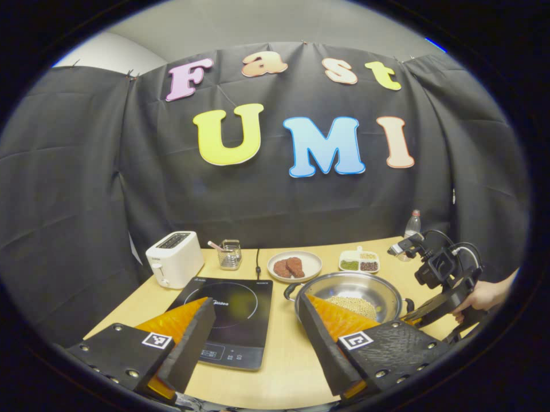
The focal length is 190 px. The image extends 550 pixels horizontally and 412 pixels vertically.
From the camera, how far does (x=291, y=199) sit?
2.747ft

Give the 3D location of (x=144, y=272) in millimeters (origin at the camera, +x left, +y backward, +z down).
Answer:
(773, -828, 454)

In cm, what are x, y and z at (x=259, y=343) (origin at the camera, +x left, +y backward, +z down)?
(2.3, -27.1, 31.8)

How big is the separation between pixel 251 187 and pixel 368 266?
0.615m

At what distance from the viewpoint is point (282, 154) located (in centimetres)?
79.8

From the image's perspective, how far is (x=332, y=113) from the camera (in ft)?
2.494

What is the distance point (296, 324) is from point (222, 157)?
0.786 metres

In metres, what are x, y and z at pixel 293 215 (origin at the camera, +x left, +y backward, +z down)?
(-0.087, -0.850, 0.050)

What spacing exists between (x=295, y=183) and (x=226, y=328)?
694 mm

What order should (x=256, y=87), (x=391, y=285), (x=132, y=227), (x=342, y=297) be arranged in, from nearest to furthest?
(x=391, y=285)
(x=342, y=297)
(x=256, y=87)
(x=132, y=227)

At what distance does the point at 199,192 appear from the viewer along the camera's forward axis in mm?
822

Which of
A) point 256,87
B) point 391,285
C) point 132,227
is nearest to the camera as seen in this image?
point 391,285

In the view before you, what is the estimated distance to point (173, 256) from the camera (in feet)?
1.602

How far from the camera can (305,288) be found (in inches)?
16.73

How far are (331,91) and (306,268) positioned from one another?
949 millimetres

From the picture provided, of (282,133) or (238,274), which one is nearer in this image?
(238,274)

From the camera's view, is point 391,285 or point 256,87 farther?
point 256,87

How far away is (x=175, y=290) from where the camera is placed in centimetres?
50.0

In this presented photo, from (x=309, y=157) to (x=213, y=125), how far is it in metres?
0.481

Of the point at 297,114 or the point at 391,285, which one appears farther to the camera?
the point at 297,114

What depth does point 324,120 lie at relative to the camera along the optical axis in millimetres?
768

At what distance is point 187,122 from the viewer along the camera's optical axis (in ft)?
2.474

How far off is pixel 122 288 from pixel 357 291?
3.551ft
